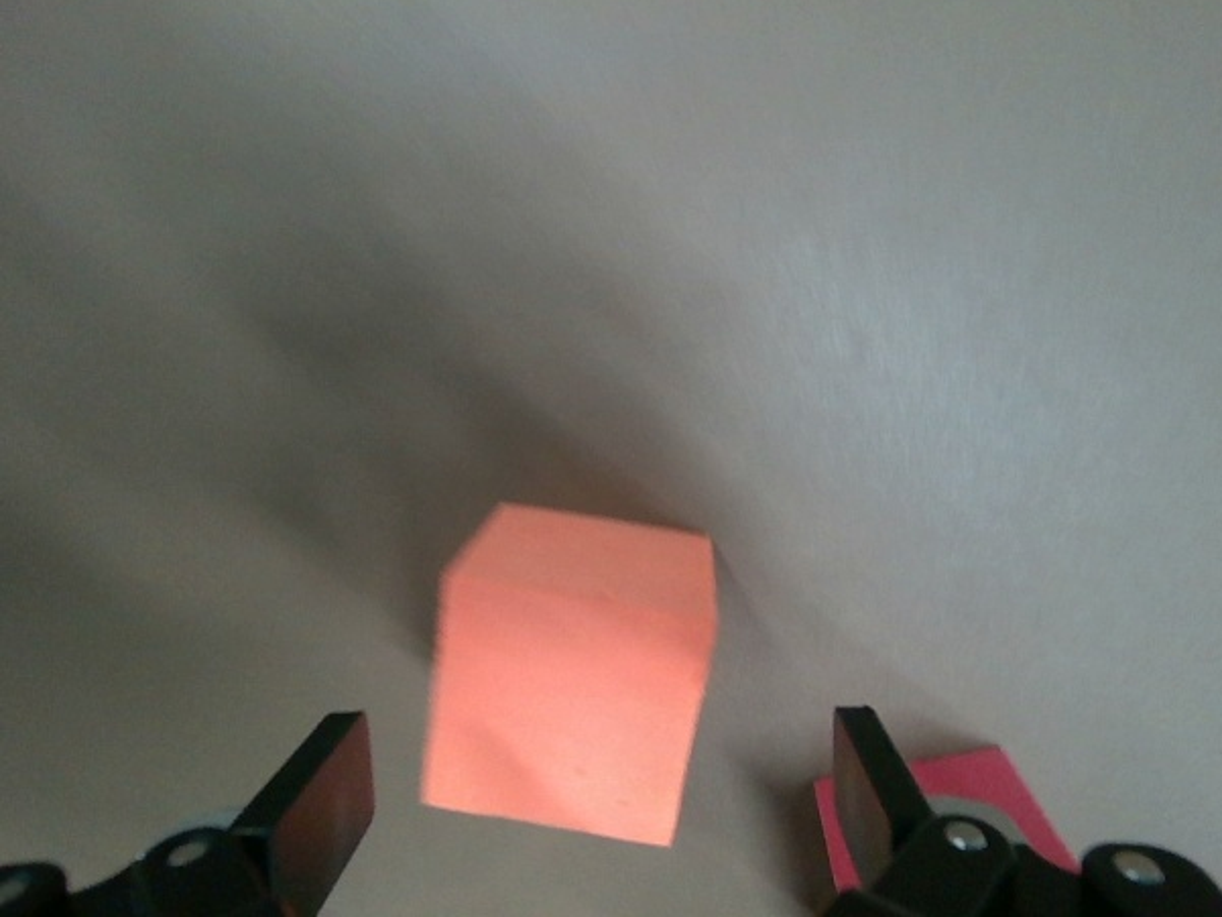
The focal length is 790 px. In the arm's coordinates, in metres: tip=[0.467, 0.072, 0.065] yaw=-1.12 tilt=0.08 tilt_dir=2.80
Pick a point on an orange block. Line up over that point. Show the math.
Orange block: pixel (576, 621)
Spot straight below the gripper: (608, 696)
Gap right in the image ≈ -0.007 m
Gap up in the image ≈ 0.018 m
Image right, in the arm's axes = (cos(yaw), sin(yaw)) = (cos(-1.12), sin(-1.12)) = (0.436, -0.900)
Image up, in the arm's axes = (-sin(yaw), cos(yaw)) = (0.900, 0.436)
Move = gap right × image right + gap up × image up = -0.007 × (0.436, -0.900) + 0.018 × (0.900, 0.436) = (0.013, 0.014) m
Goal = tip + move = (0.467, 0.072) + (0.013, 0.014) = (0.480, 0.086) m
Length of the move = √(0.013² + 0.014²) = 0.019 m
Lined up before the move (within 0.02 m)? 0.019 < 0.02, so yes
